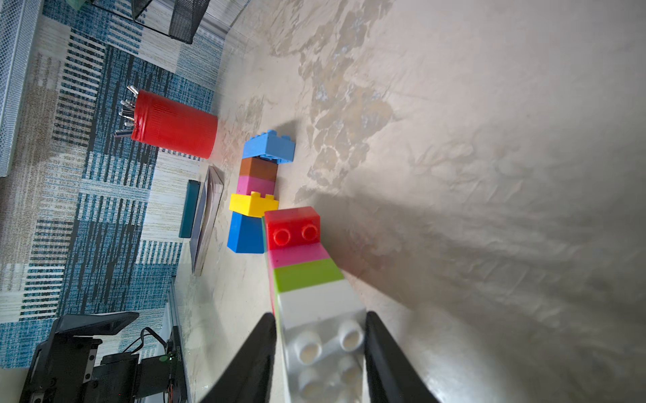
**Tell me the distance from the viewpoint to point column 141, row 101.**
18.0 inches

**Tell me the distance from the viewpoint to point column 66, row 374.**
10.6 inches

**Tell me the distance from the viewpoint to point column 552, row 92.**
3.5 inches

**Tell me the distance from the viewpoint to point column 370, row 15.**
7.0 inches

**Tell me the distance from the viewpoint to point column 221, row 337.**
12.5 inches

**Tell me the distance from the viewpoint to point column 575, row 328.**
2.9 inches

